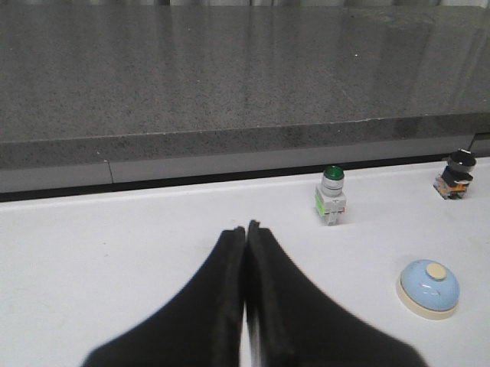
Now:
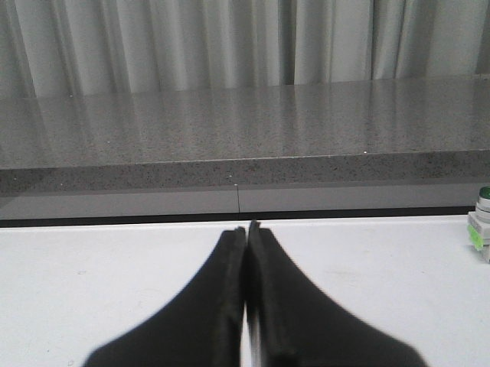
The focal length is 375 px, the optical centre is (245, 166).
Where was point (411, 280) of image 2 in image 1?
hidden
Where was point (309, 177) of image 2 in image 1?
[182, 151]
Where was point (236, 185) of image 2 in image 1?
[105, 161]
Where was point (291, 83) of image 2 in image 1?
[166, 3]
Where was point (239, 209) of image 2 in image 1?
[112, 181]
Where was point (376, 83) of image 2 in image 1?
[254, 13]
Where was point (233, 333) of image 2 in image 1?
on the gripper
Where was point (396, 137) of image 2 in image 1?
[264, 103]
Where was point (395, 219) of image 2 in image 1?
[260, 181]
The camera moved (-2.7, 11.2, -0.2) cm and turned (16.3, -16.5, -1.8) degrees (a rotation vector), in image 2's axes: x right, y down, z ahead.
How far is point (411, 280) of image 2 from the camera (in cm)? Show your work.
In image 1: hidden, so can't triangulate
Estimated depth ≈ 40.1 cm
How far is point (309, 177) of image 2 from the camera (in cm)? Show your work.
In image 1: (182, 151)
Lens distortion: small
Without the rotation = (182, 151) rotated by (-16.3, 16.5, 1.8) degrees = (290, 260)
Disparity in y = 260 − 177 = 83 px
Pixels from centre = 260 − 166 = 94 px
Depth = (focal length × move down − pixels from centre × move ahead) ÷ disparity = (375 × 11.2 − 94 × (-0.2)) ÷ 83 = (4200 − (-18.8)) ÷ 83 = 4218.8 ÷ 83 = 50.8 cm
